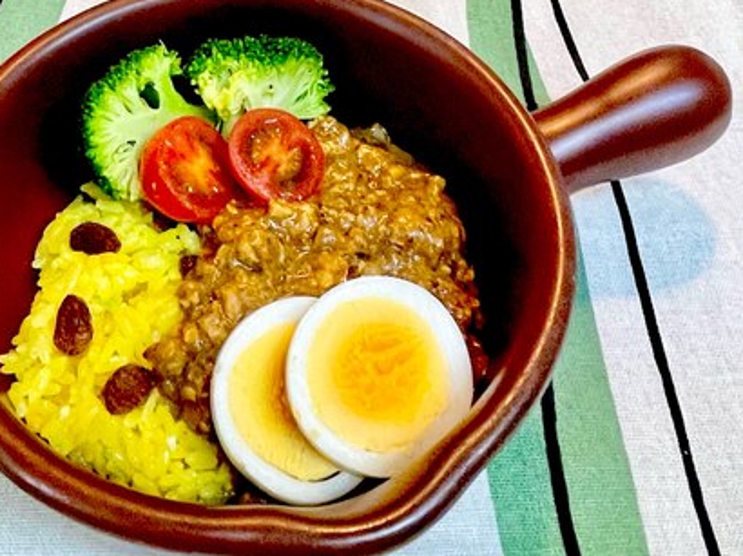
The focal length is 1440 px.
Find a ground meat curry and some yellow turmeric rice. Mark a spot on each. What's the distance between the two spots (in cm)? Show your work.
Ground meat curry: at (318, 256), depth ≈ 33.8 cm
Yellow turmeric rice: at (109, 348), depth ≈ 33.3 cm
Offset across the image ≈ 5.3 cm
Depth offset = 33.8 - 33.3 = 0.5 cm
Straight-line distance = sqrt(offset across the image^2 + depth offset^2) = sqrt(5.3^2 + 0.5^2) = 5.3 cm
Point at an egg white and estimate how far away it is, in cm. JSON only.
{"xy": [234, 435], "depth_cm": 31.4}
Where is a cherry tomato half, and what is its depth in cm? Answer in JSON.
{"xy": [187, 171], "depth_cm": 35.2}
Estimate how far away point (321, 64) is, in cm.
36.2
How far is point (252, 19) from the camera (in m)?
0.359
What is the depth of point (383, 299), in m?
0.324
